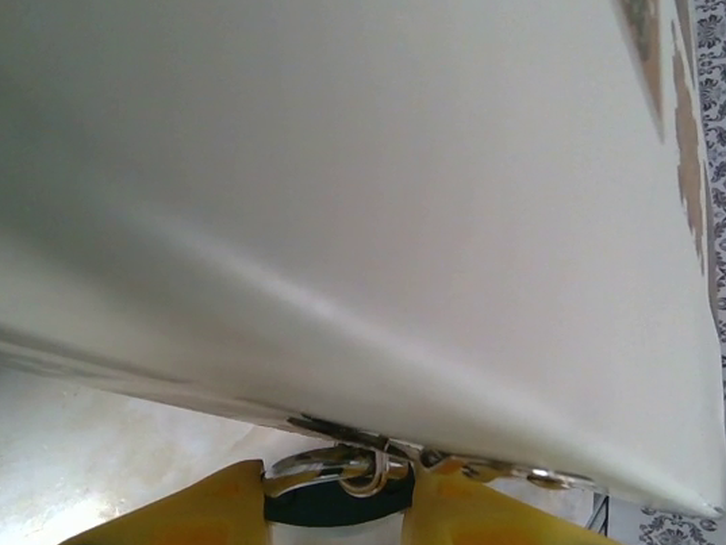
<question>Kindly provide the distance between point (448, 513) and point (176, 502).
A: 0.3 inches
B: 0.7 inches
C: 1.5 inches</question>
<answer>C: 1.5 inches</answer>
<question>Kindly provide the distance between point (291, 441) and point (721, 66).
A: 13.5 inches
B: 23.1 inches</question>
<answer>B: 23.1 inches</answer>
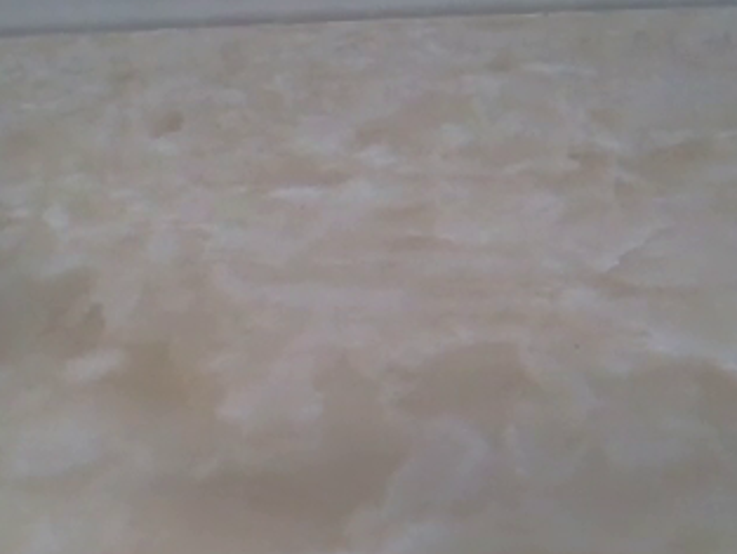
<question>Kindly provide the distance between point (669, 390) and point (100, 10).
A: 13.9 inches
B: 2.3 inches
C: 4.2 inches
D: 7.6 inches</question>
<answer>A: 13.9 inches</answer>
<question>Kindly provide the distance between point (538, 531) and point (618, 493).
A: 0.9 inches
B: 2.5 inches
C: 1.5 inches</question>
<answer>A: 0.9 inches</answer>
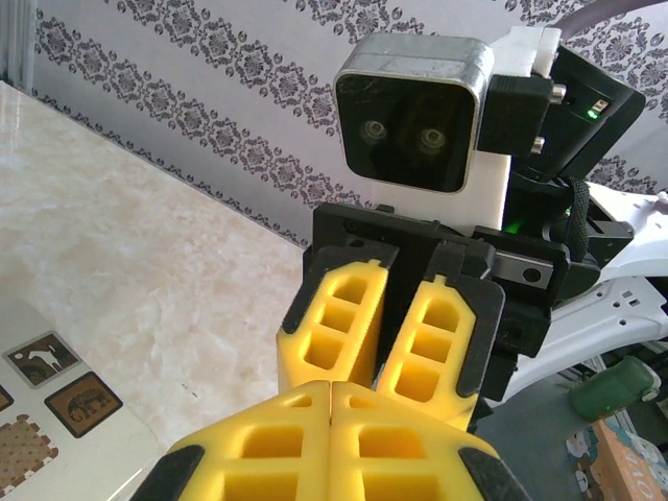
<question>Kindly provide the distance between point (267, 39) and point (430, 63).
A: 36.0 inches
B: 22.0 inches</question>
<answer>B: 22.0 inches</answer>
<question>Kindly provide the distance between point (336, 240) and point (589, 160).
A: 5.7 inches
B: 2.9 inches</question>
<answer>A: 5.7 inches</answer>
